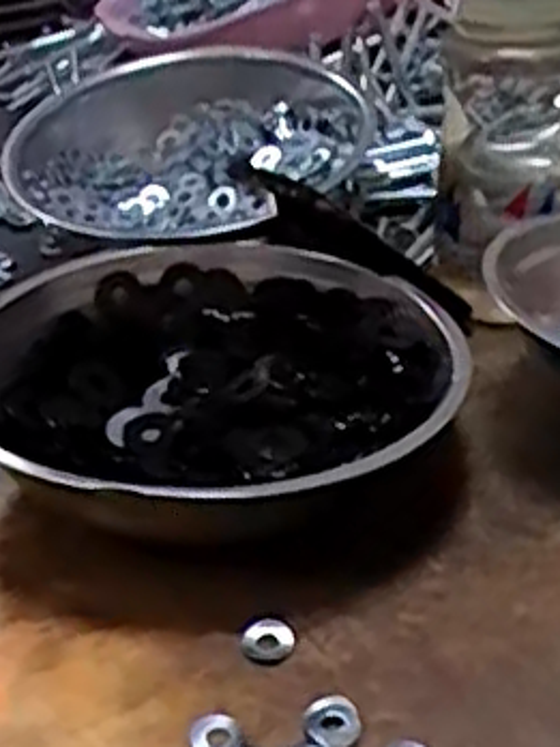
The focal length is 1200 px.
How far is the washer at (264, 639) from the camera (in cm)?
51.5
